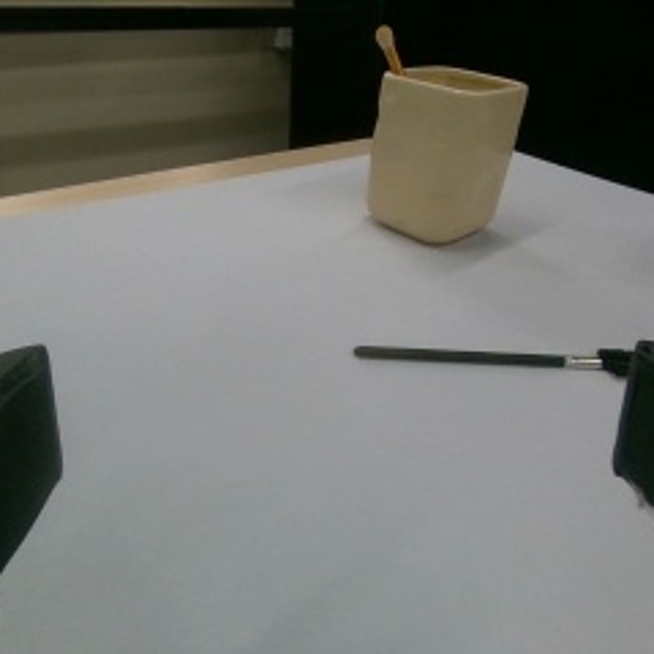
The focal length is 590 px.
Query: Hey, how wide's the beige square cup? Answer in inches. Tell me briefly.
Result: The beige square cup has a width of 3.7 inches.
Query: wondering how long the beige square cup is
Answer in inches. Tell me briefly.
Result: Tip to tip, the beige square cup measures about 5.4 inches.
